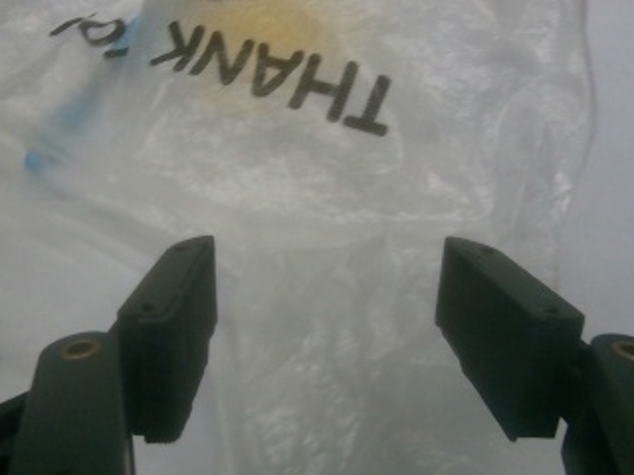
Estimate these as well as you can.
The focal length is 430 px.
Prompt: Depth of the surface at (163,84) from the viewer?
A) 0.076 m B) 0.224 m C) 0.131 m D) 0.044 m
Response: B

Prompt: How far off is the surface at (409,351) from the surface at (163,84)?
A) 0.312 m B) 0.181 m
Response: B

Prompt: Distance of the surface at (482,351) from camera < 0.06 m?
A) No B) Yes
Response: A

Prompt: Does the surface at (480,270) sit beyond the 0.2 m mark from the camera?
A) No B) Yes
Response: A

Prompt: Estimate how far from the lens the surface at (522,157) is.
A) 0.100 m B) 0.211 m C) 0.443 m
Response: B

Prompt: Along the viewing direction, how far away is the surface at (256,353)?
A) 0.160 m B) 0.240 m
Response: A

